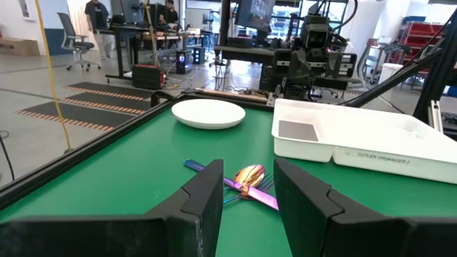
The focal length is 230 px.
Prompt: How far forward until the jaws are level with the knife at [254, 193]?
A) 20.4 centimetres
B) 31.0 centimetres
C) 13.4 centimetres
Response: A

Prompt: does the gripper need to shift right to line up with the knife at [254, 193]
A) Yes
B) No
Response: A

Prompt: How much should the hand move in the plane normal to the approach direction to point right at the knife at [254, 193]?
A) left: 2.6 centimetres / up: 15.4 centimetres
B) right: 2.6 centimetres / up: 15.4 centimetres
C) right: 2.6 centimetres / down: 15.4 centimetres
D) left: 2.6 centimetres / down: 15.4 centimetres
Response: C

